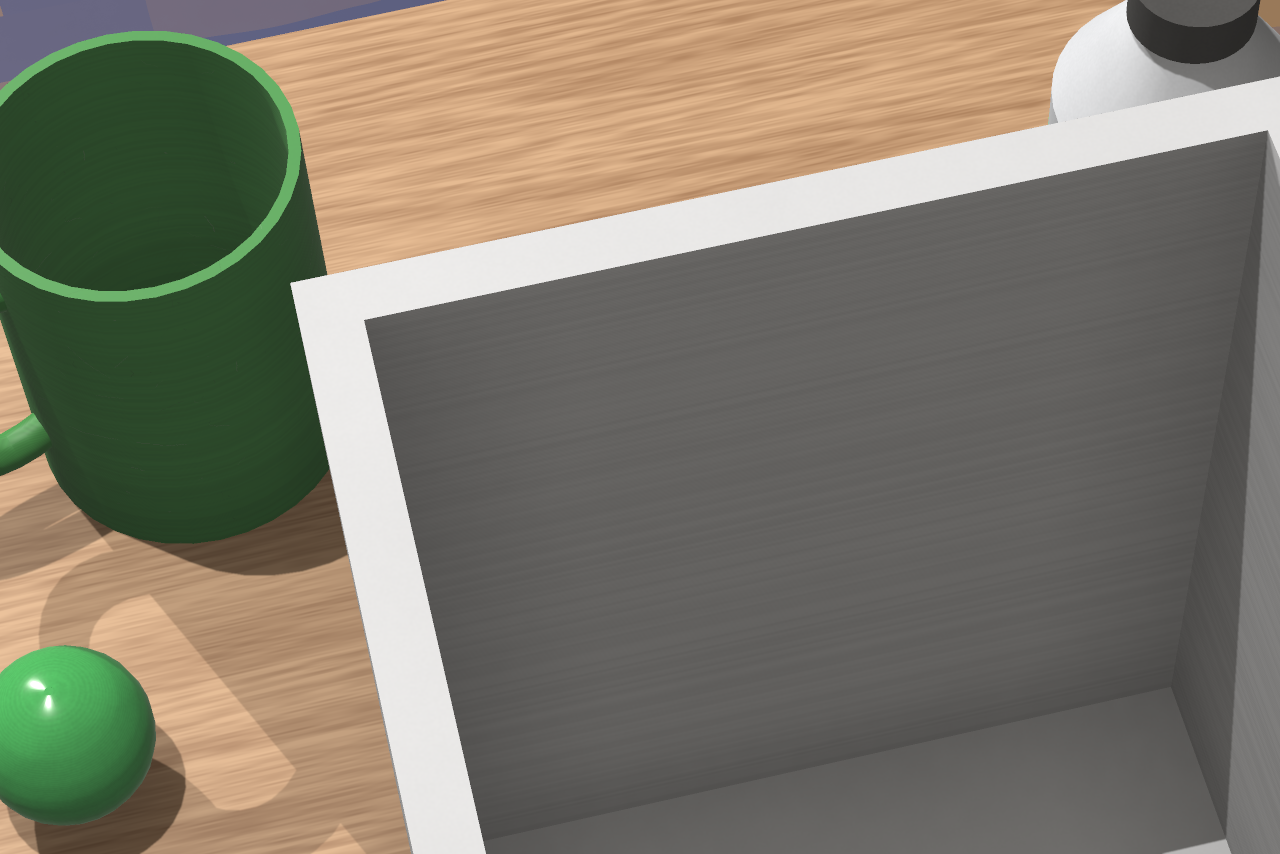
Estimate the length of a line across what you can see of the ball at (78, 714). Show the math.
True size ≈ 4.2 cm
Edges: (78, 646), (78, 823)
Size in pixels = 823 - 646 = 177 px
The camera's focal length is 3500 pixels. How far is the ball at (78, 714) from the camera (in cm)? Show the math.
Depth = focal length * true size / size in pixels = 3500 * 4.2 / 177 = 83.1 cm
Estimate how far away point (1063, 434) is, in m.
0.743
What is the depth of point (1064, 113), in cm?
82.7
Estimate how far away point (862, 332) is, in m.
0.694
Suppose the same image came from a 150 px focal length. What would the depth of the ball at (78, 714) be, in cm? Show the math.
Depth = focal length * true size / size in pixels = 150 * 4.2 / 177 = 3.6 cm
